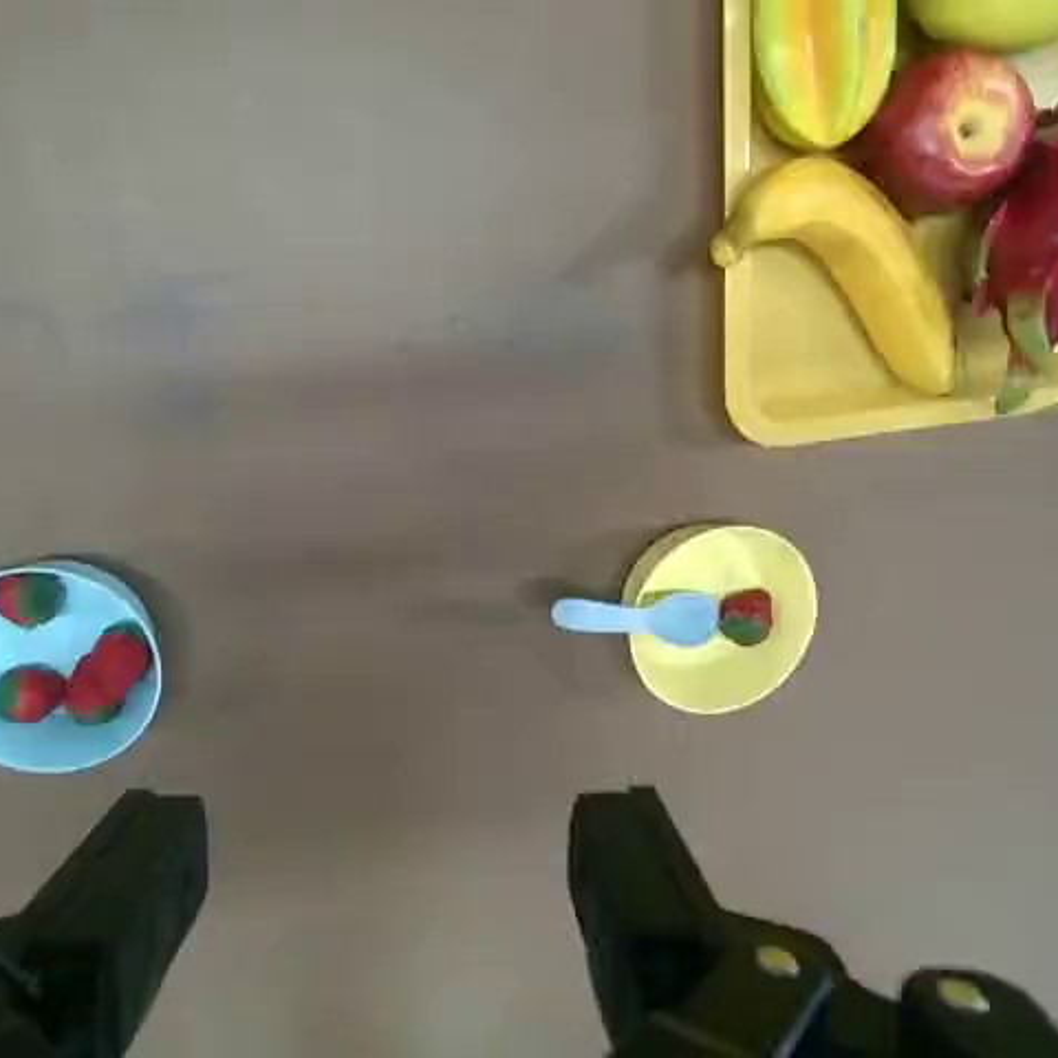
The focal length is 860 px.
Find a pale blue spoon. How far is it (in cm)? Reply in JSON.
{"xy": [679, 618], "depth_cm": 52.0}
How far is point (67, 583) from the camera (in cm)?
47.1
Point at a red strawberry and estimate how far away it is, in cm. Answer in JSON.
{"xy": [29, 693], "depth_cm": 46.1}
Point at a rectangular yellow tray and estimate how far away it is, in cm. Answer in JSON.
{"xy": [803, 375], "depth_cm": 51.3}
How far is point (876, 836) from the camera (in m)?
0.635
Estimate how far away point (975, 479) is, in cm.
55.7
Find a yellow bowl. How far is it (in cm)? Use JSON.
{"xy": [719, 677], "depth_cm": 53.0}
